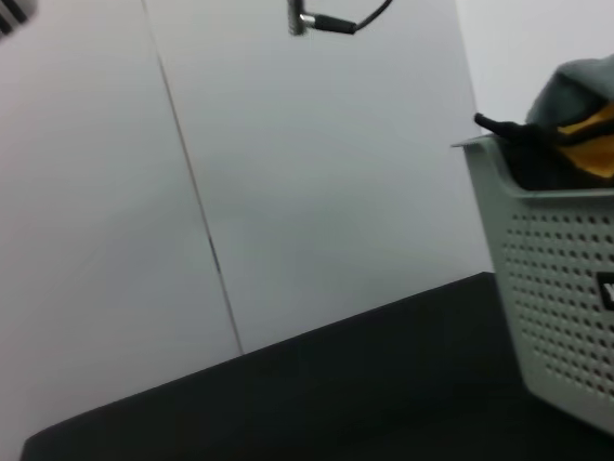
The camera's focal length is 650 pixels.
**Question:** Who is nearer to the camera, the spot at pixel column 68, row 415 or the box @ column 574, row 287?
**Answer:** box @ column 574, row 287

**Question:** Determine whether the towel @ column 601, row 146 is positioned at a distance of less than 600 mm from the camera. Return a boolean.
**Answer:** True

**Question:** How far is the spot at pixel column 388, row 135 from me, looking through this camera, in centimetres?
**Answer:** 84.1

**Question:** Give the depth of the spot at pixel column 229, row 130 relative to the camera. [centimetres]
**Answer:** 76.9

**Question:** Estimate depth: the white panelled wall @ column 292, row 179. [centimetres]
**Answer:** 79.8

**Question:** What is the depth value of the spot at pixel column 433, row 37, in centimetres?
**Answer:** 85.7

